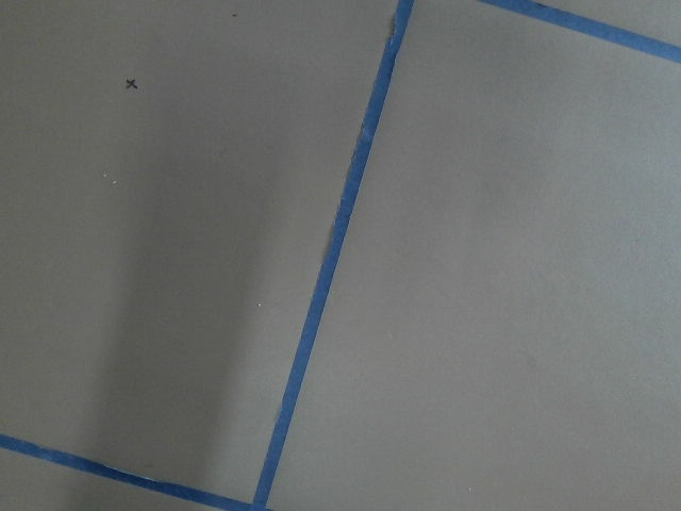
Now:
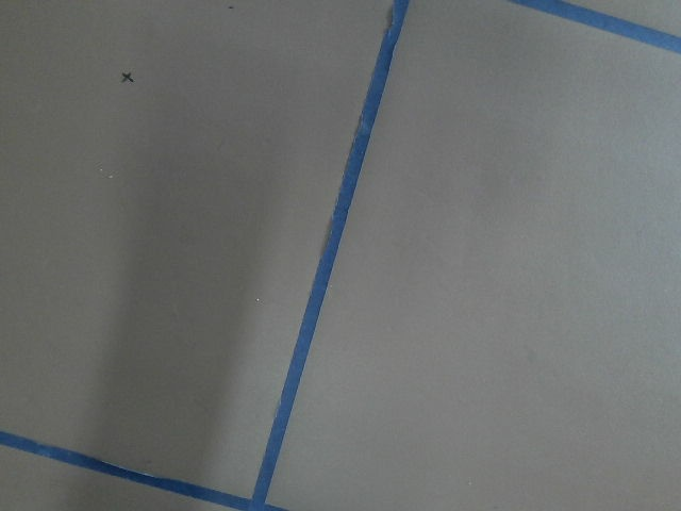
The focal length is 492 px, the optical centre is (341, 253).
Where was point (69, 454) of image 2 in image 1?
[71, 458]
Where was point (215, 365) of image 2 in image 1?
[216, 370]
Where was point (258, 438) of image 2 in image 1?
[258, 442]
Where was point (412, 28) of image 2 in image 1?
[414, 36]
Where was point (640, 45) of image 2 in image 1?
[639, 54]
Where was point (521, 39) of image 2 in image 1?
[522, 48]
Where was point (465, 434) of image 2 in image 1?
[465, 440]
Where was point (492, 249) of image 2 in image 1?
[492, 256]
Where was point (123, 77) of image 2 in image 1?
[127, 83]
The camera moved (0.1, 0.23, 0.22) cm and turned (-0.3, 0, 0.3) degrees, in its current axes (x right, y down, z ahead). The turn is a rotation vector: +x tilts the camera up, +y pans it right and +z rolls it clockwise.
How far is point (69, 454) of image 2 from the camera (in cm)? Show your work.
Same point in image 1: (71, 458)
Lens distortion: small
Corrected for the turn = (71, 458) rotated by (0.3, 0, -0.3) degrees = (73, 456)
Disparity in x = 73 − 69 = 4 px, too small to triangulate
Estimated depth ≈ 36.3 cm
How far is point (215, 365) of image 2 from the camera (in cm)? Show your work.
Same point in image 1: (216, 370)
Lens distortion: small
Corrected for the turn = (216, 370) rotated by (0.3, 0, -0.3) degrees = (217, 368)
Disparity in y = 368 − 365 = 3 px, too small to triangulate
Estimated depth ≈ 35.7 cm
